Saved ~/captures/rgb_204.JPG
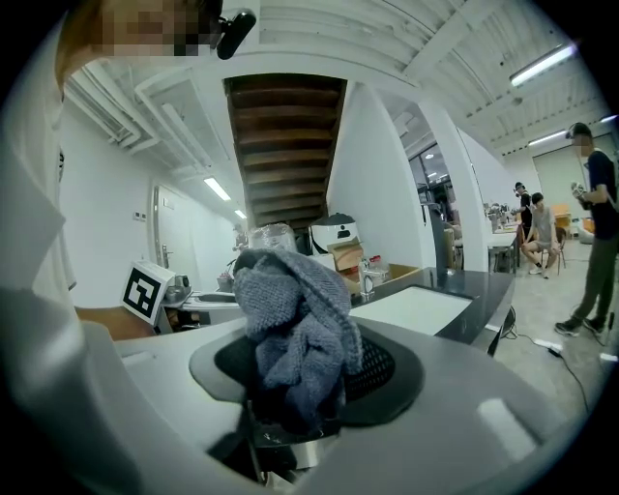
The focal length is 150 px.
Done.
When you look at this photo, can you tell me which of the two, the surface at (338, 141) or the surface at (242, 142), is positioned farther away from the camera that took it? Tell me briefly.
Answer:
It would be the surface at (338, 141).
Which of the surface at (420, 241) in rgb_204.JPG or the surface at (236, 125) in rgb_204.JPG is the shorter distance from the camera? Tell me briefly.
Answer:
The surface at (420, 241) in rgb_204.JPG, by the look of it.
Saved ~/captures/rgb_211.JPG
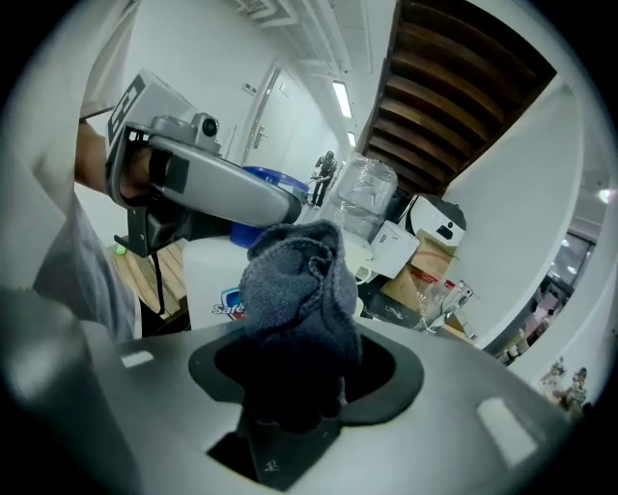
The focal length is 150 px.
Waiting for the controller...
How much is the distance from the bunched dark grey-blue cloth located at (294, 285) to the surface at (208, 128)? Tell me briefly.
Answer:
Approximately 0.16 m.
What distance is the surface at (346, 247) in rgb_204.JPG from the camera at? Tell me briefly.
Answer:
The camera is 1.36 m from the surface at (346, 247) in rgb_204.JPG.
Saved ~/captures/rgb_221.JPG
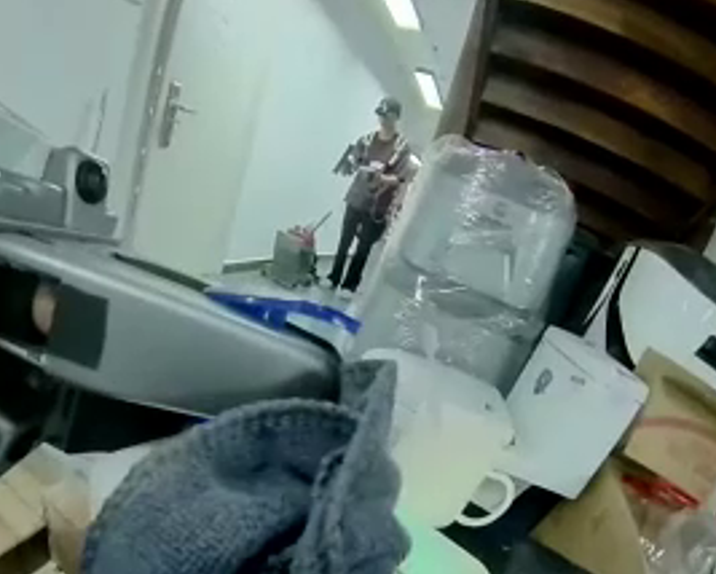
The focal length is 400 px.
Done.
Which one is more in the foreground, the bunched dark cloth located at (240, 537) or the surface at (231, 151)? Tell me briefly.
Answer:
Pretty sure it's the bunched dark cloth located at (240, 537).
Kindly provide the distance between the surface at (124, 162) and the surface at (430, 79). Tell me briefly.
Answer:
3.36 m
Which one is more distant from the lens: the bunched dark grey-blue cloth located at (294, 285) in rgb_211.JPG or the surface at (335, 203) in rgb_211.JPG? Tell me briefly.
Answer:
The surface at (335, 203) in rgb_211.JPG is deeper.
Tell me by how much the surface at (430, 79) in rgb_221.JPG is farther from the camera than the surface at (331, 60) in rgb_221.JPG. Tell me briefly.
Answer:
0.90 m.
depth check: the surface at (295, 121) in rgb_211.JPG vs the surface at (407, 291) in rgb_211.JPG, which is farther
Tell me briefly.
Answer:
The farther one is the surface at (295, 121) in rgb_211.JPG.
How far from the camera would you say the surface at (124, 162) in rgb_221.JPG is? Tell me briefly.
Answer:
About 1.76 m.
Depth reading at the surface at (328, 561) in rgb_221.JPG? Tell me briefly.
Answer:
0.06 m.
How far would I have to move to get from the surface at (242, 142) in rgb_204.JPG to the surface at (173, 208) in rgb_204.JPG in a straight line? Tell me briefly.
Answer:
Estimated: 1.58 m.
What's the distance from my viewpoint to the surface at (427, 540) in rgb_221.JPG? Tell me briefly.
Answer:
The camera is 0.30 m from the surface at (427, 540) in rgb_221.JPG.
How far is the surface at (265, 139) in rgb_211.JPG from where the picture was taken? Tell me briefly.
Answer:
About 1.81 m from the camera.
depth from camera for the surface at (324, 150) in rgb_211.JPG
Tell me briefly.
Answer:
Somewhere near 3.58 m.
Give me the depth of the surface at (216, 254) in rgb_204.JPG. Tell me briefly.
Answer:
Approximately 3.22 m.
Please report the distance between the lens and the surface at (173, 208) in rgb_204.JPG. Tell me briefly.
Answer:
1.82 m or so.
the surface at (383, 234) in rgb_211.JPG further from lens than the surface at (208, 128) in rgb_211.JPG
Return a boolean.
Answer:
true
